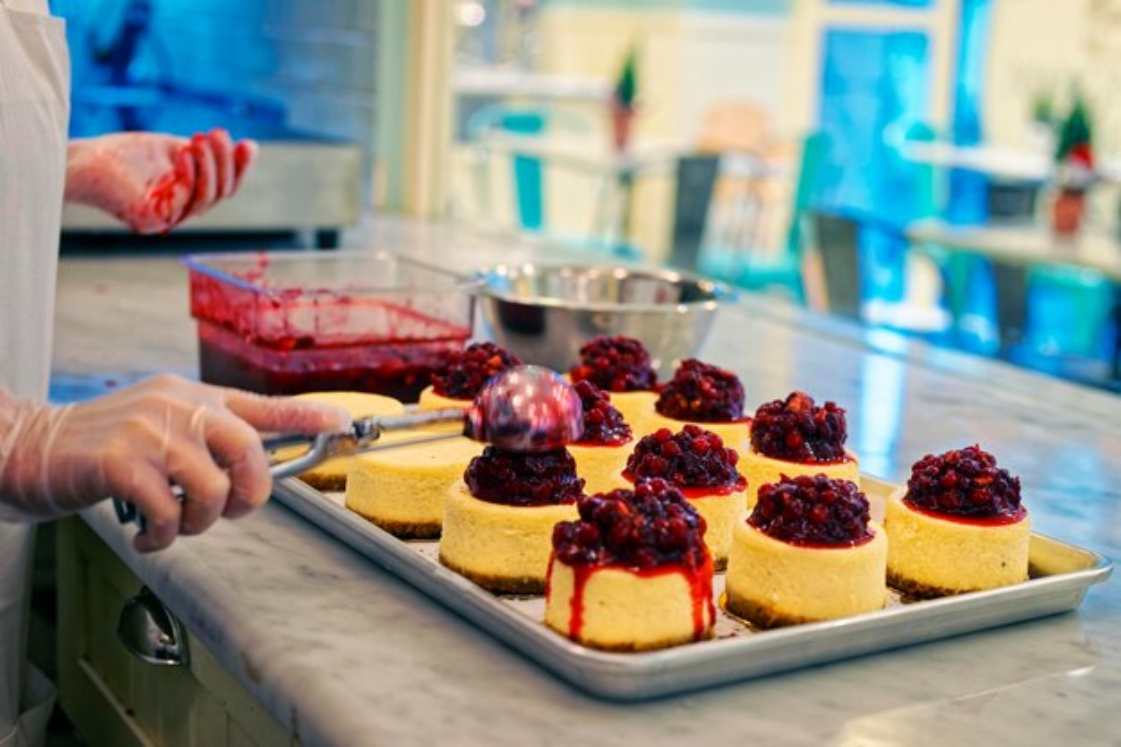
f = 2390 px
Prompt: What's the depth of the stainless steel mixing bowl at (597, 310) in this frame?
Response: 155 centimetres.

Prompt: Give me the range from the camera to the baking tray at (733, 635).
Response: 117 centimetres.

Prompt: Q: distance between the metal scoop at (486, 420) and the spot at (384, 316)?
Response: 34 centimetres.

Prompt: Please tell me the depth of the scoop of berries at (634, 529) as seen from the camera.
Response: 113 centimetres.

